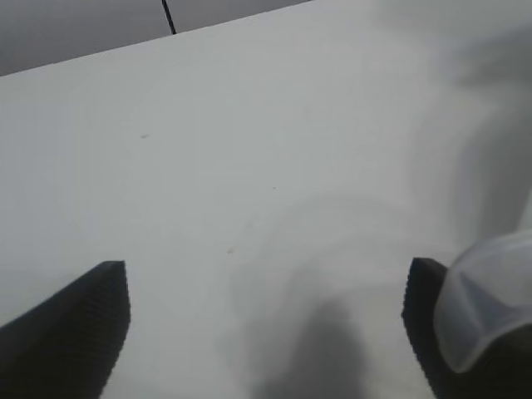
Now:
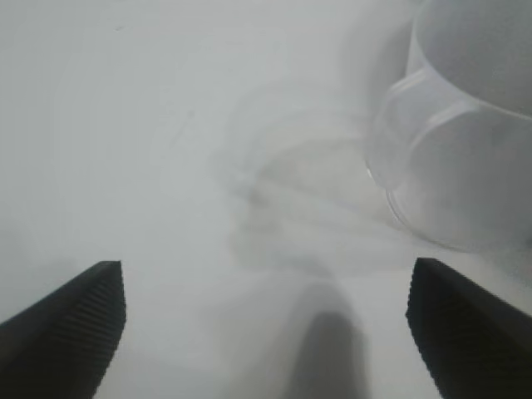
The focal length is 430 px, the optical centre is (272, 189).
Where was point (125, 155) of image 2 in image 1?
[147, 312]
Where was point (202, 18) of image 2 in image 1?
[237, 126]
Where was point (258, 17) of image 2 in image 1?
[301, 124]
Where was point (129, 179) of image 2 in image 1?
[151, 349]
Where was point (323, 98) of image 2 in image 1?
[392, 234]
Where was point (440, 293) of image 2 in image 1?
on the gripper
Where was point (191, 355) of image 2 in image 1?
out of view
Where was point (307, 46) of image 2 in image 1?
[363, 163]
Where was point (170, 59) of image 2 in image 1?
[202, 178]
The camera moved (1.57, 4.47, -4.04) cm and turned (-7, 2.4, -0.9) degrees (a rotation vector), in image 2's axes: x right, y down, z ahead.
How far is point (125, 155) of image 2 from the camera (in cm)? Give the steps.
Match in image 1: (147, 312)
Lens distortion: small
Corrected for the turn = (147, 312) rotated by (7, -2.4, 0.9) degrees = (129, 256)
Shift in y = 256 - 155 = 101 px
Pixels from centre = 256 - 189 = 67 px
Depth = (focal length × move down - pixels from centre × move ahead) / shift = (430 × 4.47 - 67 × (-4.04)) / 101 = (1922.1 - (-270.68)) / 101 = 2192.78 / 101 = 21.7 cm
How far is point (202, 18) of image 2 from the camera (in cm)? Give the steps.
Match in image 1: (237, 126)
Lens distortion: small
Corrected for the turn = (237, 126) rotated by (7, -2.4, 0.9) degrees = (219, 70)
Shift in y = 70 - 18 = 52 px
Pixels from centre = 70 - 189 = -119 px
Depth = (focal length × move down - pixels from centre × move ahead) / shift = (430 × 4.47 - (-119) × (-4.04)) / 52 = (1922.1 - 480.76) / 52 = 1441.34 / 52 = 27.7 cm
